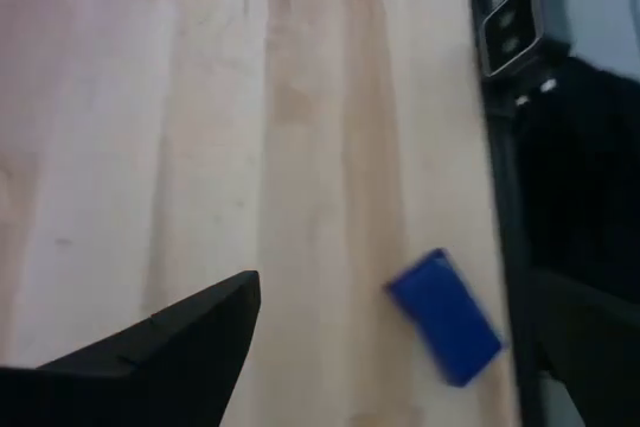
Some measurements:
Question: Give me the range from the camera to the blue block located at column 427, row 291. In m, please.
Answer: Estimated at 0.189 meters.

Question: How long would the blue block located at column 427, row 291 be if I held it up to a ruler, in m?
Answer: Roughly 0.060 meters.

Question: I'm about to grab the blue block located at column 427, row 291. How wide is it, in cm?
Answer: I'd put it at 3.2 centimeters.

